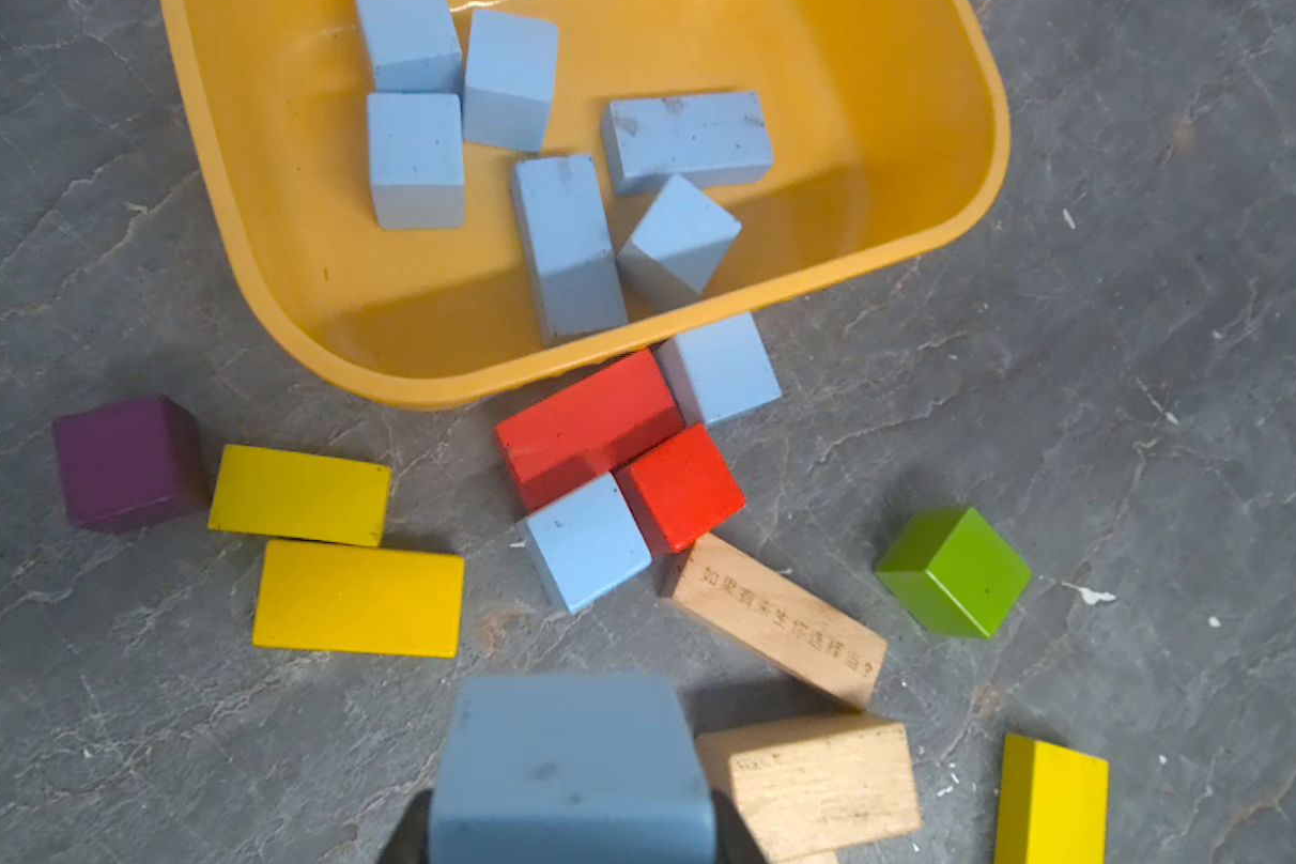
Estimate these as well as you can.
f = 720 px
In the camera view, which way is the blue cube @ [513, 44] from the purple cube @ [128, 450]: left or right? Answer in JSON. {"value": "right"}
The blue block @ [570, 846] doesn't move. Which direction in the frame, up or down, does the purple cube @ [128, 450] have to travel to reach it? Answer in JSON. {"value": "down"}
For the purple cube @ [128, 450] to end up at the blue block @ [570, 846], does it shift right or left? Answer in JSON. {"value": "right"}
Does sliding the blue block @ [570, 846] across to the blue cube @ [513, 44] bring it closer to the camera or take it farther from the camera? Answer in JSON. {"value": "farther"}
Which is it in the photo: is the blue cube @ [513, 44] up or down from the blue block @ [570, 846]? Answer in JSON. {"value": "up"}
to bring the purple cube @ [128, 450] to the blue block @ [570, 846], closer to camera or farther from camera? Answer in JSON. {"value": "closer"}
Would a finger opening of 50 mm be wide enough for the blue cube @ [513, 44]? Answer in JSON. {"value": true}
